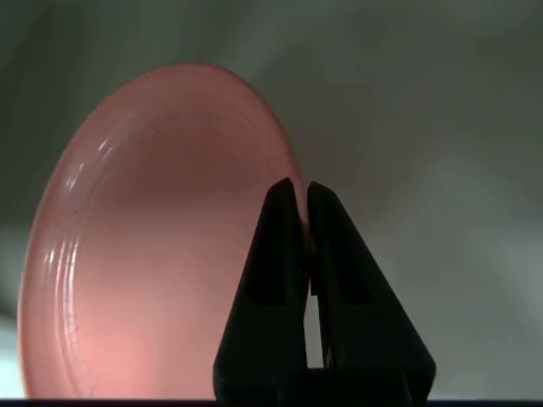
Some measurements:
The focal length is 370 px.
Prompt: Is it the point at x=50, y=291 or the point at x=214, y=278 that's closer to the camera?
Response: the point at x=214, y=278

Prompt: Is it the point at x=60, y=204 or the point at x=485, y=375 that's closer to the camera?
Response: the point at x=485, y=375

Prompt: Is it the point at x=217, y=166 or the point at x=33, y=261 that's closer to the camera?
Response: the point at x=217, y=166

